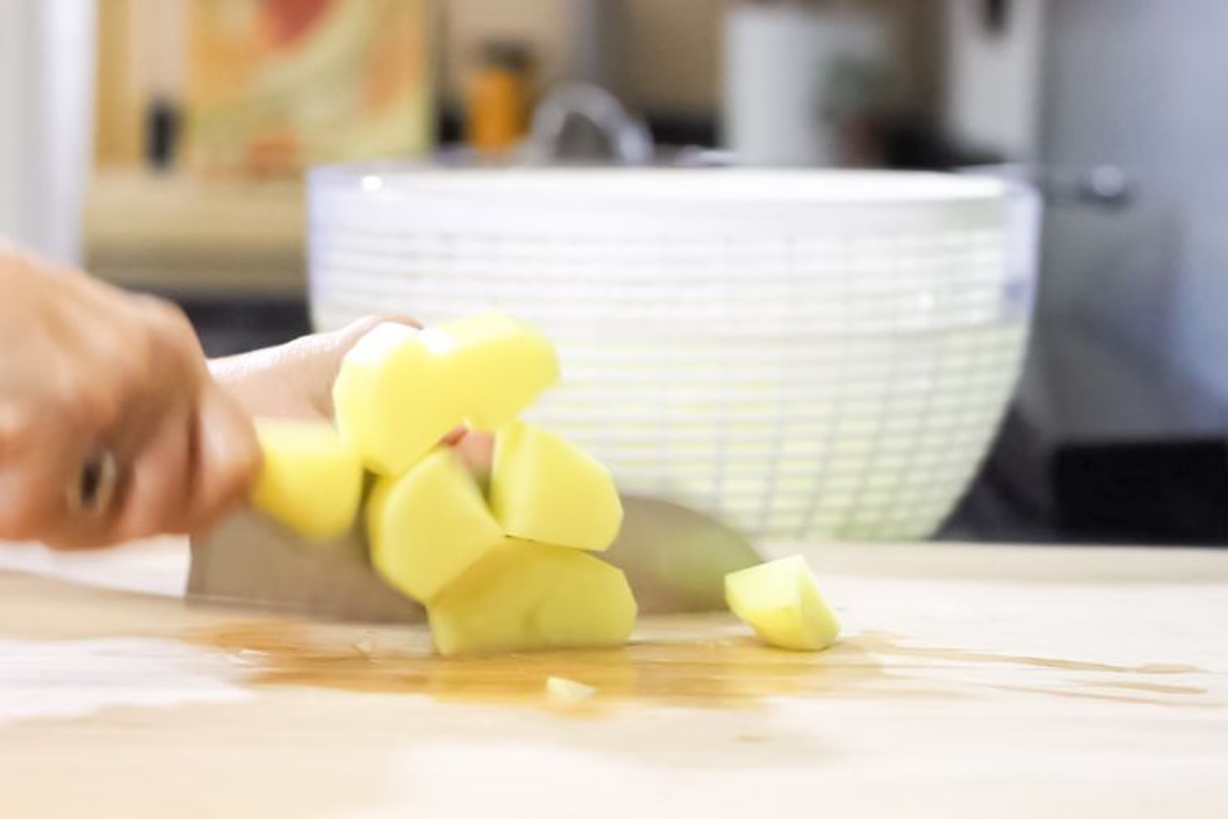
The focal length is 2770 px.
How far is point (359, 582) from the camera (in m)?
0.88
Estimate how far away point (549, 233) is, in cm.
98.9
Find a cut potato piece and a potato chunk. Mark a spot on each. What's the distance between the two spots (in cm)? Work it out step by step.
Cut potato piece: pixel (437, 384), depth ≈ 80.5 cm
Potato chunk: pixel (532, 603), depth ≈ 84.4 cm
Offset in the image plane ≈ 7.2 cm
Depth offset = 84.4 - 80.5 = 3.9 cm
Straight-line distance = √(offset in the image plane² + depth offset²) = √(7.2² + 3.9²) = 8.2 cm
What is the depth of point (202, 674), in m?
0.83
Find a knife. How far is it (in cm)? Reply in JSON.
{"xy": [359, 593], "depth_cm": 87.9}
